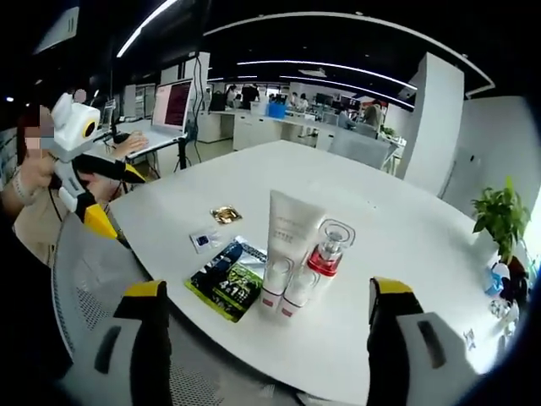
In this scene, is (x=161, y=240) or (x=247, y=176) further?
(x=247, y=176)

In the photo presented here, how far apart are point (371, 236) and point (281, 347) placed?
1.185ft

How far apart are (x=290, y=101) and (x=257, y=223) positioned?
5.363m

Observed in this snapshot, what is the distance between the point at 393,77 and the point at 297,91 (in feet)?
10.031

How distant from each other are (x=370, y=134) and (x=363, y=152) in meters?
2.564

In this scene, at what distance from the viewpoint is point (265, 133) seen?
8.977 ft

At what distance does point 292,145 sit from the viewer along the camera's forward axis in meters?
1.141

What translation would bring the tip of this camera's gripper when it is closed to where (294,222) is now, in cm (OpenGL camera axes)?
(1.5, 3.5, -5.2)

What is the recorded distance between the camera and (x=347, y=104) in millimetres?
3977

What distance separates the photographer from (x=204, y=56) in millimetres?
3199

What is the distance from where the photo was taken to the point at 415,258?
344 mm

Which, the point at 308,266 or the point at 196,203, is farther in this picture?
the point at 196,203

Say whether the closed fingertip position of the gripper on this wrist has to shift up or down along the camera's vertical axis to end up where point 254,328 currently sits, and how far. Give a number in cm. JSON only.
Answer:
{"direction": "down", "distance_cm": 12.8}

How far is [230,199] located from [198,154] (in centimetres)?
268.1

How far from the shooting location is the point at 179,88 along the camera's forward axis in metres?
0.556

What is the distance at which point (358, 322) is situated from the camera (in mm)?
219

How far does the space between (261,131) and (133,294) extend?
2.949 meters

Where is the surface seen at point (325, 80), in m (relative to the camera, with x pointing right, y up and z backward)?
(1.770, 3.857, -4.445)

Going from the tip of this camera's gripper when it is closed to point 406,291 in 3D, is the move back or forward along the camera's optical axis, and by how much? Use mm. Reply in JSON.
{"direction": "back", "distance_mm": 62}

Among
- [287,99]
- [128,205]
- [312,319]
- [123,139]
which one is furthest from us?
[287,99]

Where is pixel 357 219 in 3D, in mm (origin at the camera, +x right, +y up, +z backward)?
(260, -48, -479)

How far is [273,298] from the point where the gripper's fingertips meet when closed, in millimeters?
89

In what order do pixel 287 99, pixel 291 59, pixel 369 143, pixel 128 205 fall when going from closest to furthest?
pixel 128 205 → pixel 369 143 → pixel 291 59 → pixel 287 99

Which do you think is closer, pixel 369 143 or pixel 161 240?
pixel 161 240

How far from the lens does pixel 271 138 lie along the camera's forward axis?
272.1cm

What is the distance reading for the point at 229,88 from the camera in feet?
14.911

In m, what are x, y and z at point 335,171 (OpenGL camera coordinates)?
(0.318, 0.153, -0.805)
